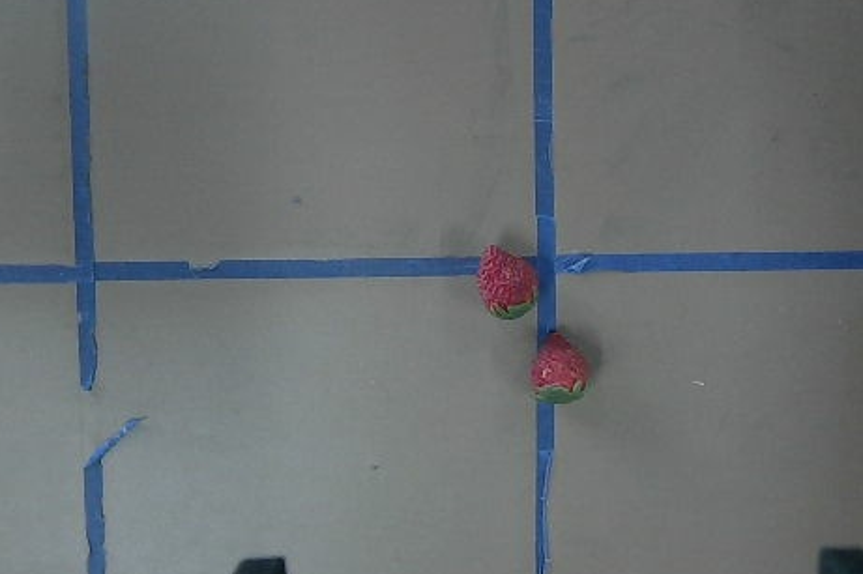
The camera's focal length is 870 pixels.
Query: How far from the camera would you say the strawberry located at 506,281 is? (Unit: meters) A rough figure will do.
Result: about 0.43 meters
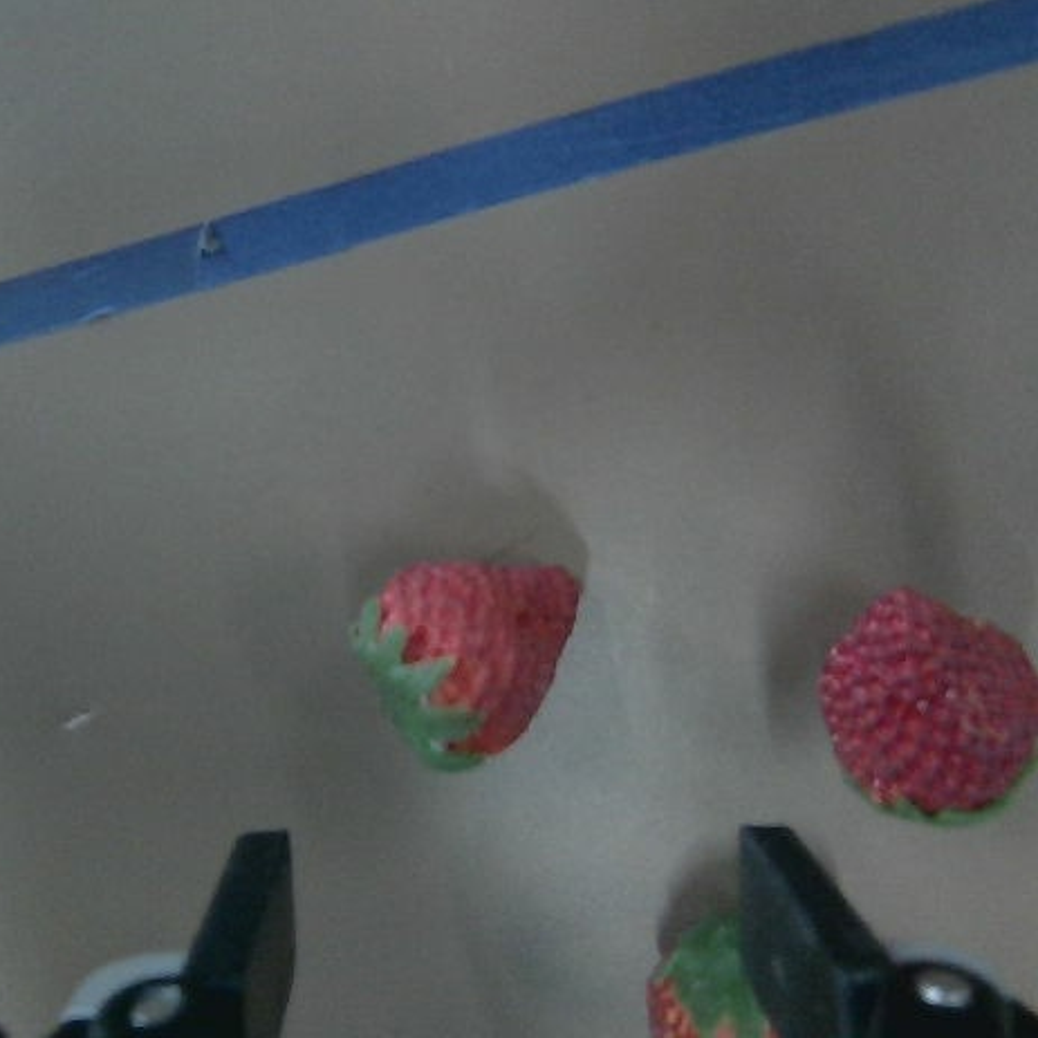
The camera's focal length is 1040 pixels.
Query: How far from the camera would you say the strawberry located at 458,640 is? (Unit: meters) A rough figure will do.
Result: about 0.15 meters
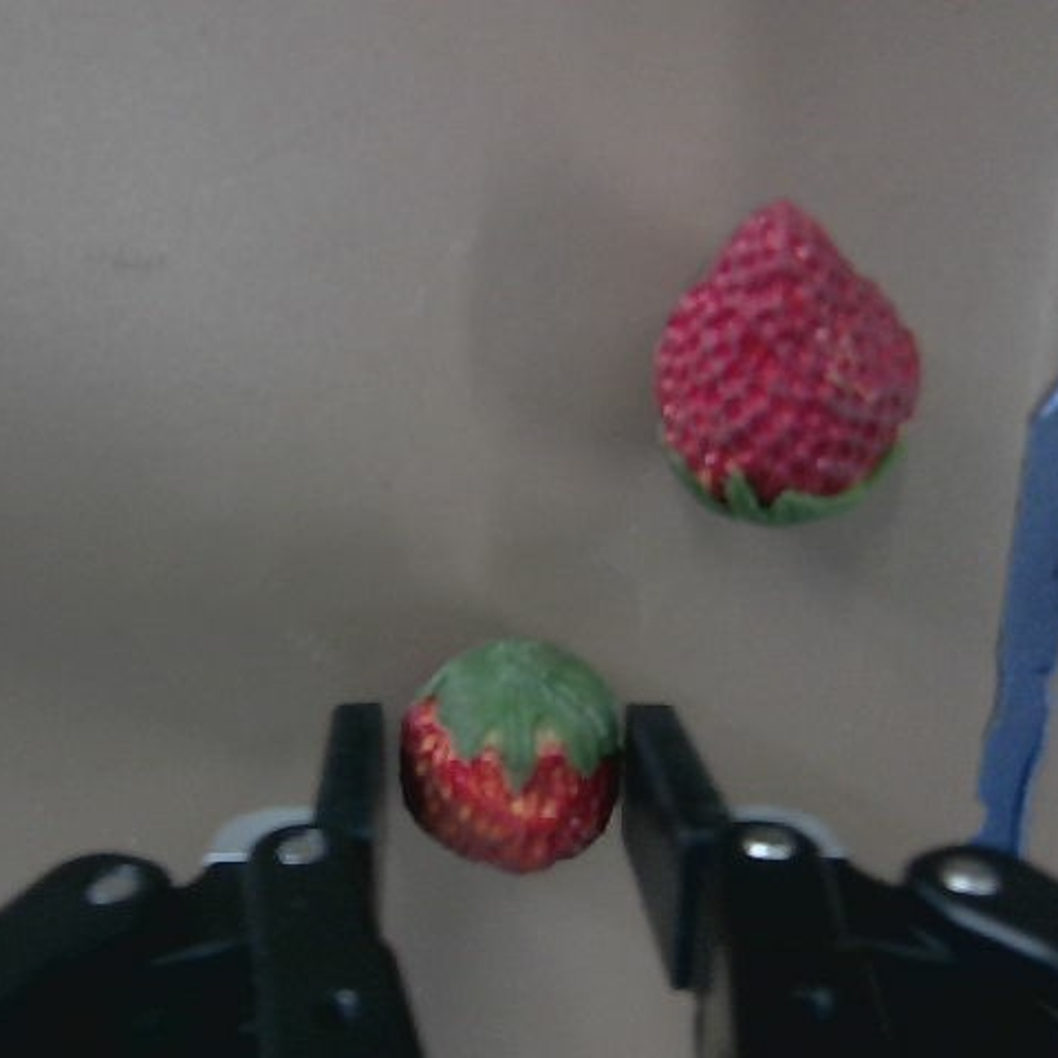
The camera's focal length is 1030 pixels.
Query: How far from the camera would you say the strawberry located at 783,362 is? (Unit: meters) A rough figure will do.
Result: about 0.12 meters
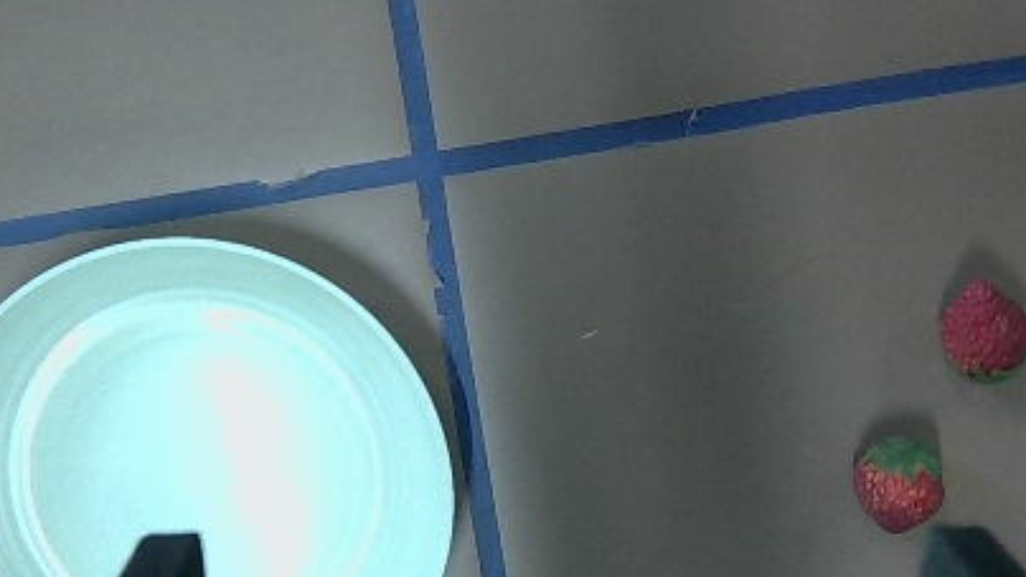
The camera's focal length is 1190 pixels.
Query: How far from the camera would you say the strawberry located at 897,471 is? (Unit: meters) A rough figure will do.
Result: about 0.44 meters
